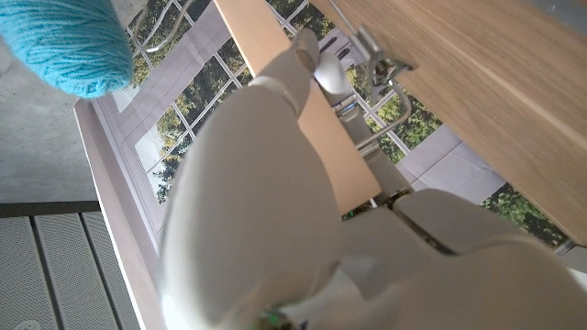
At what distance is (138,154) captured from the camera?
68.4 cm

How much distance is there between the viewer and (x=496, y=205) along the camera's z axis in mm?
387

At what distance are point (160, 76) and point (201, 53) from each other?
170 mm

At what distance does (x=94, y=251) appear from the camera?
1.196m

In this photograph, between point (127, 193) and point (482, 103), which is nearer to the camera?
point (482, 103)

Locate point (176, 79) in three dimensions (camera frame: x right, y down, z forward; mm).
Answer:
(-366, -272, 667)

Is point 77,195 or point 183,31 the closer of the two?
point 183,31

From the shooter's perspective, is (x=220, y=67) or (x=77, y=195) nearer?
(x=220, y=67)

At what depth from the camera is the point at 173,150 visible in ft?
2.087

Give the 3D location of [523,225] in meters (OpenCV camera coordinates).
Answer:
(0.430, 0.093, 0.375)

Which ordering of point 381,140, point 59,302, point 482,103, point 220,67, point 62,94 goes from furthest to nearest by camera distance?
point 59,302 > point 62,94 > point 220,67 > point 381,140 > point 482,103

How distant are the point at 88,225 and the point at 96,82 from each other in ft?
4.919

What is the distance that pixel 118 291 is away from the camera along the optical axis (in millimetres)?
1144

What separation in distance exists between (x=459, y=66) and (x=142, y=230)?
845 millimetres

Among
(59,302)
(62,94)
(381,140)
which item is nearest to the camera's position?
(381,140)

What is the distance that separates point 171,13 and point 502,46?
0.882m

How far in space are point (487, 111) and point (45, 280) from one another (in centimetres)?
170.9

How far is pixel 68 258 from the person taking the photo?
1.090 meters

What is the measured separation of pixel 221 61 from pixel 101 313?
1301mm

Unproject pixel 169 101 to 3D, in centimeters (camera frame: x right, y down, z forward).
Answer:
(-39.1, -20.7, 66.7)

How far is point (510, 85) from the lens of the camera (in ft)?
0.827

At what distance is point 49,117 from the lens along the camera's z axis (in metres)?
0.889

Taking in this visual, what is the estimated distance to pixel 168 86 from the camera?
0.676 m
